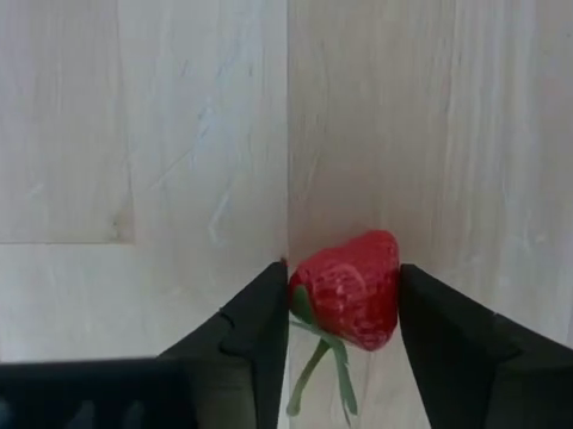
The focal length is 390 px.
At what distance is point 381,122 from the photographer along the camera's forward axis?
0.112 m

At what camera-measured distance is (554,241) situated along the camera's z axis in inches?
4.56

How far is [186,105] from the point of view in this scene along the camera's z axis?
11.4 cm

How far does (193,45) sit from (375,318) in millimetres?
90

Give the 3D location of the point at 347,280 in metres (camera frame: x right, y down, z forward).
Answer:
(0.016, 0.017, 0.097)

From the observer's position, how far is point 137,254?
0.123 metres

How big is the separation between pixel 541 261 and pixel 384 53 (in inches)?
3.22

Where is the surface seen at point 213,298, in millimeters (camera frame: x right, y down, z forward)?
(-23, 27, 124)

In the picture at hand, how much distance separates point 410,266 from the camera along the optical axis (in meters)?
0.103

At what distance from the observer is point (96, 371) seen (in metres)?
0.036

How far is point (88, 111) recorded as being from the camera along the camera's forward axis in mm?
116

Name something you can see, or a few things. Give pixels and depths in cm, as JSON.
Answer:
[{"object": "red toy strawberry", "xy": [347, 286], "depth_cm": 9.6}]

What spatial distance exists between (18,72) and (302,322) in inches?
4.22

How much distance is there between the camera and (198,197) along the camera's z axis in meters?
0.119

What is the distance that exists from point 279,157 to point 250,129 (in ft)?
0.039
